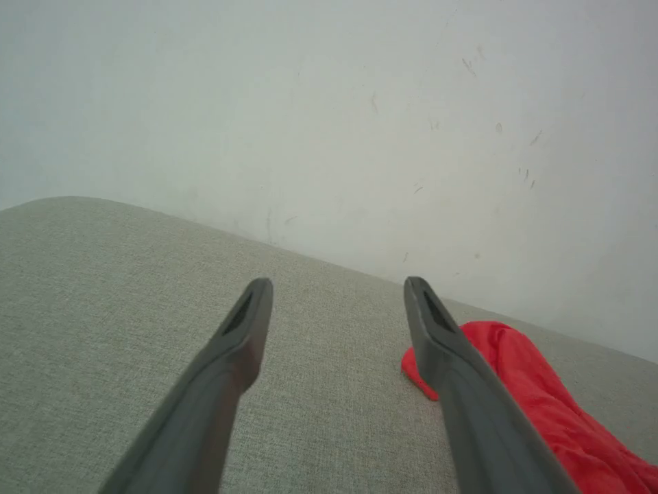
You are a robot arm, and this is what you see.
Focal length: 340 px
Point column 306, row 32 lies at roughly 0.492 m from the camera.
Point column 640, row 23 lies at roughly 0.430 m from the camera.
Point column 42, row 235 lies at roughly 0.371 m from the camera.
